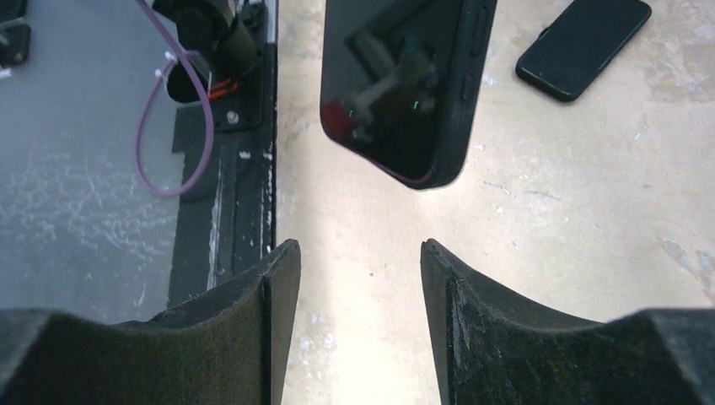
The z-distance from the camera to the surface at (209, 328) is 6.3 centimetres.
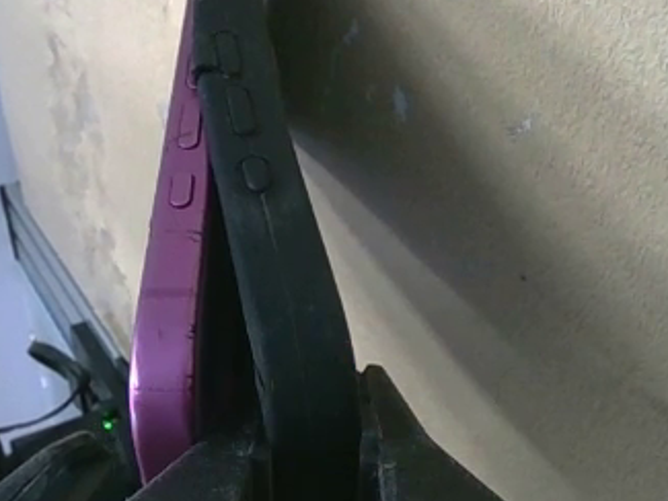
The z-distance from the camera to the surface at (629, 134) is 13.5 centimetres.
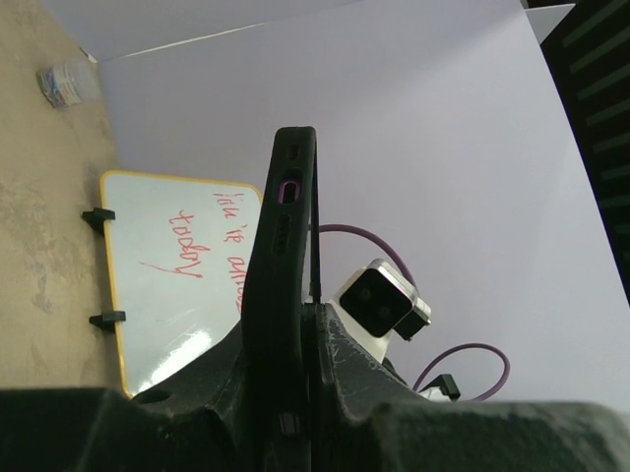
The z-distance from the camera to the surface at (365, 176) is 86.2 centimetres.
